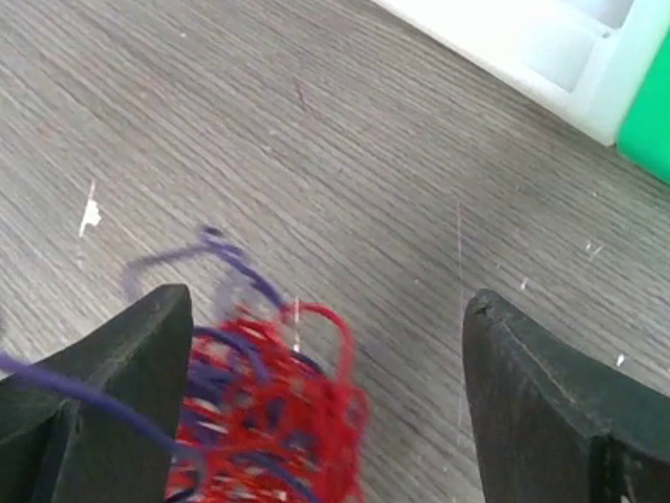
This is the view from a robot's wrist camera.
(1) quick check: the surface at x=373, y=229 or the surface at x=536, y=18 closer to cam? Return JSON.
Solution: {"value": "surface at x=536, y=18"}
(2) quick check: the surface at x=556, y=249 or the surface at x=57, y=127 closer to cam? Return JSON.
Solution: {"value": "surface at x=556, y=249"}
(3) quick check: the surface at x=68, y=142 or the surface at x=494, y=374 closer to cam? Return JSON.
Solution: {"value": "surface at x=494, y=374"}
(4) What is the distance between the camera and the surface at x=19, y=101? Give it in centimetres. Return JSON.
Solution: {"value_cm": 32.7}
